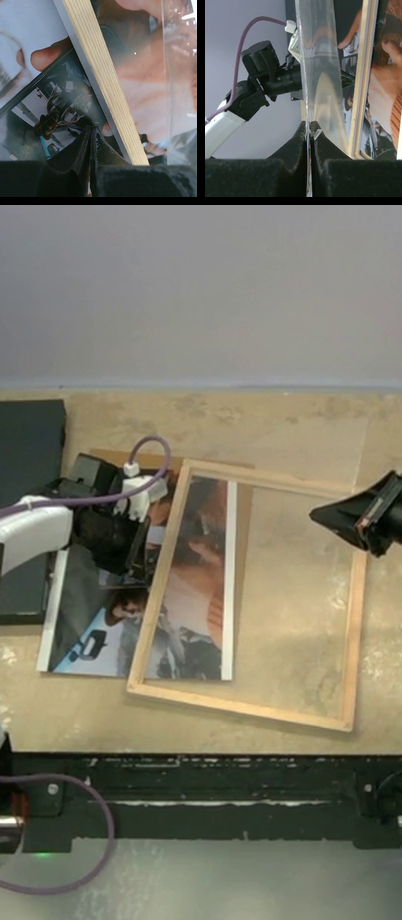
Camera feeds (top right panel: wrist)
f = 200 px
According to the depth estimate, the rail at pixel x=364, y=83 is 412 millimetres from the camera.
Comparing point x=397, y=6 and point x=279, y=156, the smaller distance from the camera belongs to point x=279, y=156.
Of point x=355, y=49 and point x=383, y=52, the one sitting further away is point x=355, y=49.
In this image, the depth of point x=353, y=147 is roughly 463 millimetres.
